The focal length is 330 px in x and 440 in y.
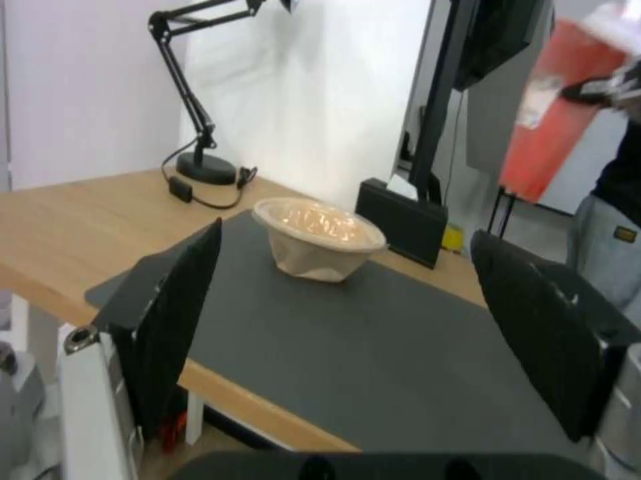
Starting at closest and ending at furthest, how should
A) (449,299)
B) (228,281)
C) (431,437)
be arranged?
1. (431,437)
2. (228,281)
3. (449,299)

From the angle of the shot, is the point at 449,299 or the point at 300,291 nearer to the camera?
the point at 300,291

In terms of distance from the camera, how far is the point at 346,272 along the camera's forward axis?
504 millimetres

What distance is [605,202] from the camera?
1132 millimetres

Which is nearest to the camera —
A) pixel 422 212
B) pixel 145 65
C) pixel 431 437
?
pixel 431 437

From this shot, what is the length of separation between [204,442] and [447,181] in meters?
2.489

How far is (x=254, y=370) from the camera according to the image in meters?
0.337

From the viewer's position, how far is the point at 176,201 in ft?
2.075

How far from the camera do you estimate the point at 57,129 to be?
0.848m

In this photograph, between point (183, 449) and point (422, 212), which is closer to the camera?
point (422, 212)

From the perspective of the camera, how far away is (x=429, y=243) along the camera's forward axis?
703 millimetres

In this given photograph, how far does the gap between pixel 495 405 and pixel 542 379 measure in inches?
14.15

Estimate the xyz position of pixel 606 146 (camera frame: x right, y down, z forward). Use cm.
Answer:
(202.9, -48.7, 228.5)

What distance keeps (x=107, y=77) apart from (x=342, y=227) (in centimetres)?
77.8

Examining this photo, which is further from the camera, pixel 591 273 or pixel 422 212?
pixel 591 273

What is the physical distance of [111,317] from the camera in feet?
0.257

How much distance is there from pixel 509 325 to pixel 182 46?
1099 millimetres

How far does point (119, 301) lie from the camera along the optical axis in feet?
0.272

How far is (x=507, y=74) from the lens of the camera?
1.688 m

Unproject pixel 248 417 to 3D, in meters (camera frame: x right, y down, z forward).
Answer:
(-0.069, 0.131, 0.318)

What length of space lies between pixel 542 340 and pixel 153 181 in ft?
2.411

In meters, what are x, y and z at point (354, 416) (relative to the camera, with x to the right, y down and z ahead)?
(0.034, 0.132, 0.321)

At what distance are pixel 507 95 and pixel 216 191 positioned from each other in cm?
163.9
